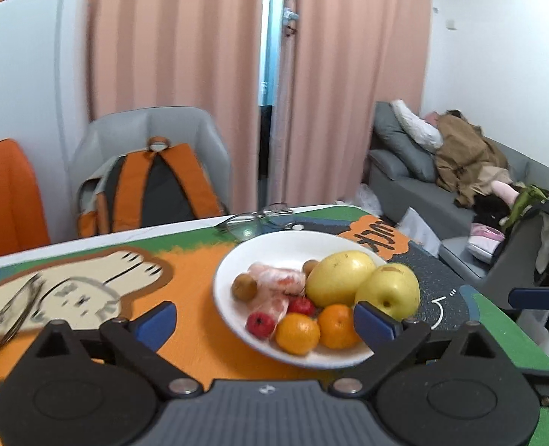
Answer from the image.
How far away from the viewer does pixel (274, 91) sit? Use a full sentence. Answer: Looking through the camera, pixel (274, 91) is about 146.6 cm away.
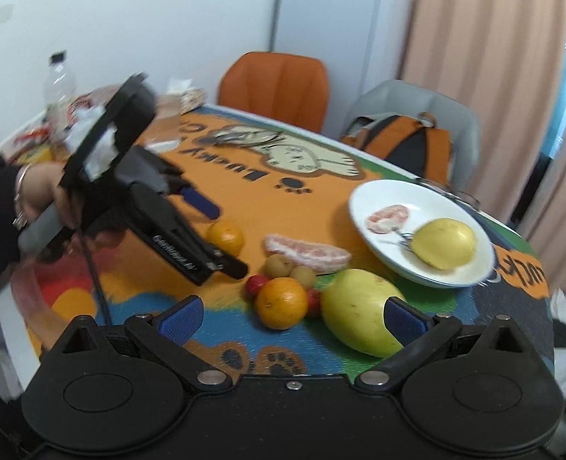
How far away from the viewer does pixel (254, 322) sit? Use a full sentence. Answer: Looking through the camera, pixel (254, 322) is about 22.4 cm away.
